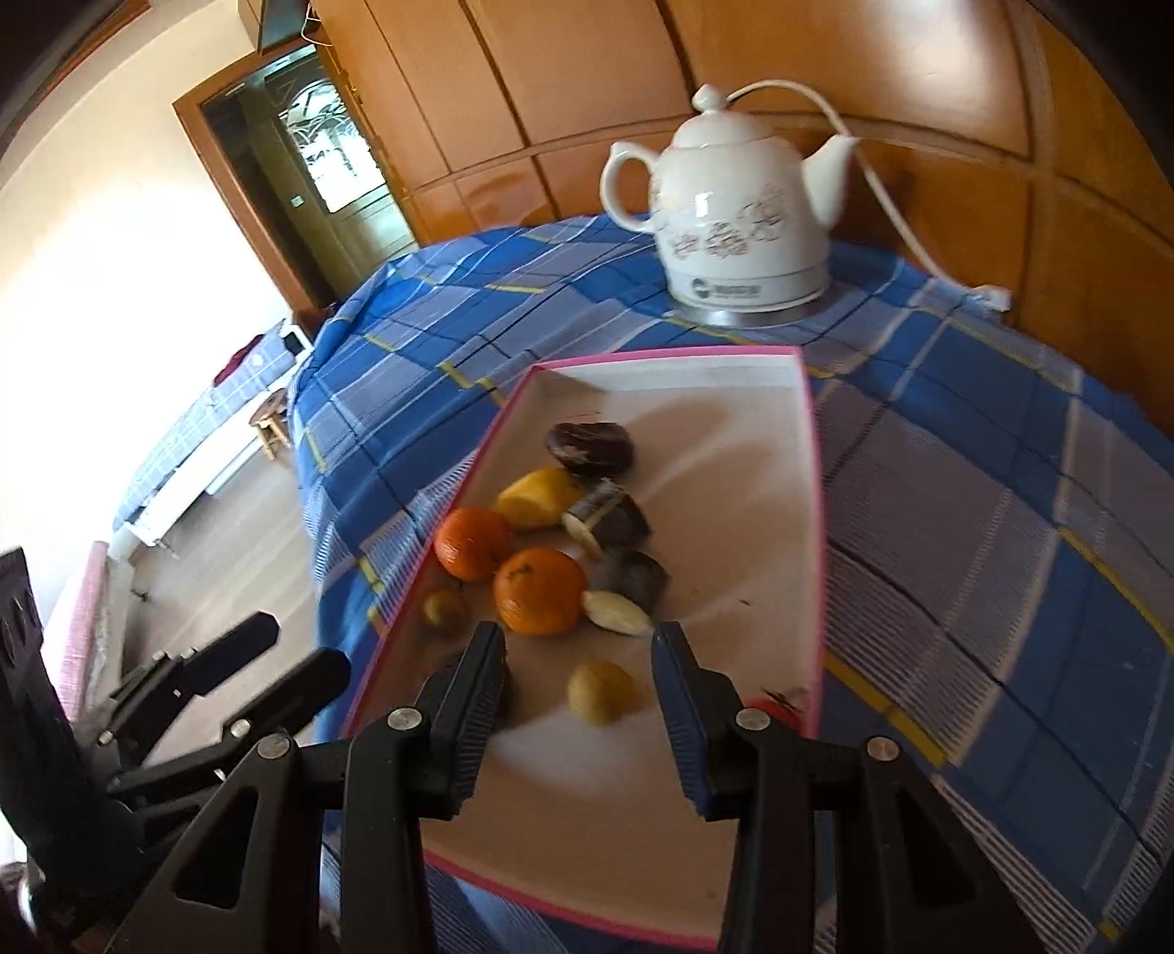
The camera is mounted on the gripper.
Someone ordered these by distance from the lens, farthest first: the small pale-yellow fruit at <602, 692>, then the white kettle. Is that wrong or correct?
wrong
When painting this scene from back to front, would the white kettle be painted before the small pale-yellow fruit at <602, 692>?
yes
